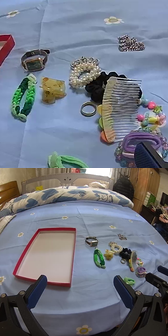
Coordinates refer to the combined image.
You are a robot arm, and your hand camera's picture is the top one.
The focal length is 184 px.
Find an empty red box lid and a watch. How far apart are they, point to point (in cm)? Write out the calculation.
Empty red box lid: at (6, 46), depth ≈ 40.1 cm
Watch: at (34, 60), depth ≈ 35.0 cm
Difference across the image ≈ 8.4 cm
Depth difference = 40.1 − 35.0 = 5.1 cm
Total distance = √(difference across the image² + depth difference²) = √(8.4² + 5.1²) = 9.8 cm
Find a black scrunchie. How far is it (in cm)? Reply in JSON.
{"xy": [98, 86], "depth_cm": 27.6}
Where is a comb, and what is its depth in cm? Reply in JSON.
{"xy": [121, 111], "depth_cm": 23.5}
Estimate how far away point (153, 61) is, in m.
0.301
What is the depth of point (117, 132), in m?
0.228
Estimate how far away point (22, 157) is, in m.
0.230
